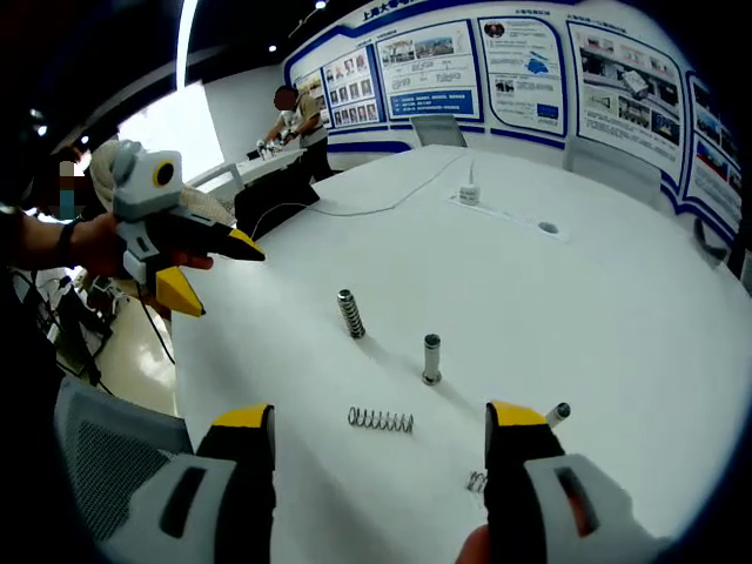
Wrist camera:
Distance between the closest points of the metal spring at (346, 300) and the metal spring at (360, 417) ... 7.9 centimetres
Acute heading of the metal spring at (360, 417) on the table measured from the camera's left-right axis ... 11°
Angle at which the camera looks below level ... 39°
